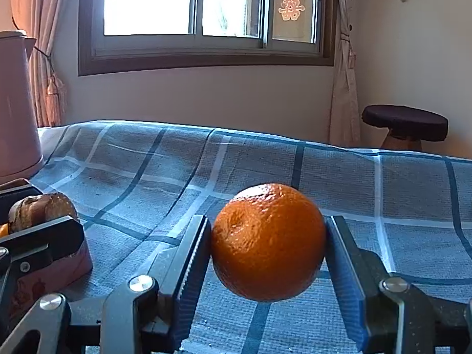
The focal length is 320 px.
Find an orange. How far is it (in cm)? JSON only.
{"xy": [268, 233], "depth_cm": 10.2}
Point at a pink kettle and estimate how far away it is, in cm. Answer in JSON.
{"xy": [1, 141], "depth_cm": 35.1}
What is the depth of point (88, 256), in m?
0.230
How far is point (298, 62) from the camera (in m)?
2.058
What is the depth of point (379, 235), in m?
0.315
